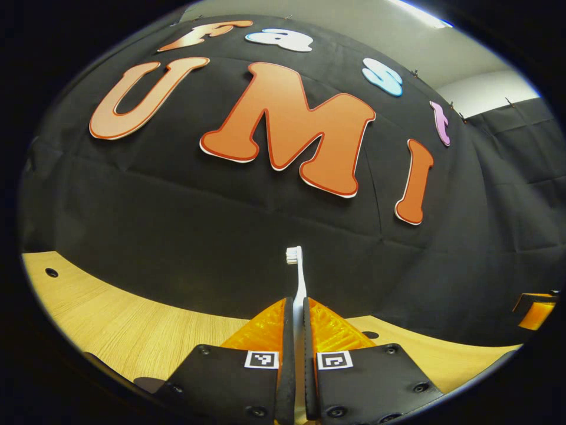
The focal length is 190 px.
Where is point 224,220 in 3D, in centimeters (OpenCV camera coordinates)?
(-11.7, 1.8, 36.2)

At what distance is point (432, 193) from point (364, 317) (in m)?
0.562

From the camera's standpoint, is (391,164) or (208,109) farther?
(391,164)

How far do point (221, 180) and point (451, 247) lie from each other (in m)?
0.988

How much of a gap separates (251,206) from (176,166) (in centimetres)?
18.8

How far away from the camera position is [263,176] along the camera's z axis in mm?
379

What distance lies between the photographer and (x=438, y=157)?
1.814 feet

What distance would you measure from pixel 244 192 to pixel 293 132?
19.1 cm

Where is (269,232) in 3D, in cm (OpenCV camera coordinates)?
(-2.9, 4.7, 38.5)

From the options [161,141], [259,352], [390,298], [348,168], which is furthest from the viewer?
[390,298]

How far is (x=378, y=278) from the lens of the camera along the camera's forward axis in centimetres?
46.7

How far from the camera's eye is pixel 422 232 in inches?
20.51

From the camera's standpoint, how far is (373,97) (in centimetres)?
45.1

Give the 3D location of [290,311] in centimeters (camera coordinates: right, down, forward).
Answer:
(0.4, 7.6, 11.0)

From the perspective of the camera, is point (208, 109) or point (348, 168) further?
point (348, 168)

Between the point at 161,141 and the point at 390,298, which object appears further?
the point at 390,298

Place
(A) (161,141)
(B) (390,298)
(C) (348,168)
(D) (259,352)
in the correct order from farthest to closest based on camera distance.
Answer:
(B) (390,298)
(C) (348,168)
(A) (161,141)
(D) (259,352)

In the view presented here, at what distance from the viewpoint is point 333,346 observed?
0.067 m

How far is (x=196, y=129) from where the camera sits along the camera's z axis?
1.097 feet

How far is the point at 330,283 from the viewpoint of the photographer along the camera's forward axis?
16.73 inches

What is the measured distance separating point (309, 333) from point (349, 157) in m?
0.448

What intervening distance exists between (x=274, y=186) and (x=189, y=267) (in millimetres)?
267

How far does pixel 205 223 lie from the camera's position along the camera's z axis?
1.153 feet
